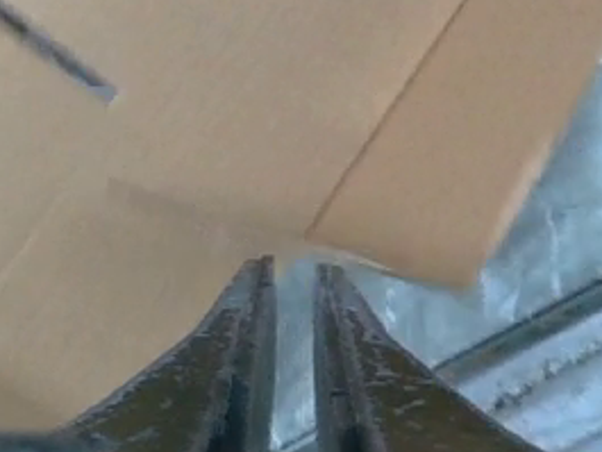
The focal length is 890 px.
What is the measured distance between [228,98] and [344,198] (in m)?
0.043

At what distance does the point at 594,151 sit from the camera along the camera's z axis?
308mm

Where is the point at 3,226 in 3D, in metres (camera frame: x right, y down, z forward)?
(-0.076, 0.000, 0.227)

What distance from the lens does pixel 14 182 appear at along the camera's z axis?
228 mm

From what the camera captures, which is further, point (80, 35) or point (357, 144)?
point (357, 144)

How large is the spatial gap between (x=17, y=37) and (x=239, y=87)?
6.1cm

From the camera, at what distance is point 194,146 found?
243mm

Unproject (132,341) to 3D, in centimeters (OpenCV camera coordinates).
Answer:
(-4.4, 3.0, 23.4)

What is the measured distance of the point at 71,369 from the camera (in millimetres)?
231

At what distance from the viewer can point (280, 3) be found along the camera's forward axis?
25.0 cm

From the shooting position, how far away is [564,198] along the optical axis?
0.308m

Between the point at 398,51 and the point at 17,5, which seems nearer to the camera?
the point at 17,5

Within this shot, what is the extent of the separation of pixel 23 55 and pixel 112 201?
4.4 cm

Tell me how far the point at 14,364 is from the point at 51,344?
0.010m

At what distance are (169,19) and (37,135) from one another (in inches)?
1.86

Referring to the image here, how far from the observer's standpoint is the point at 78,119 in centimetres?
23.2

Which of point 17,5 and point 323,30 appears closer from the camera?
point 17,5

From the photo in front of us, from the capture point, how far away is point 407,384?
0.098 metres

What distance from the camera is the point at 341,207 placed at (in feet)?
0.789

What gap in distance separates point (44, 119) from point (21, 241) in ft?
0.105

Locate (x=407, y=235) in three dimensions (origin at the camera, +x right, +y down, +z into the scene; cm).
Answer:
(2.5, 0.2, 20.8)
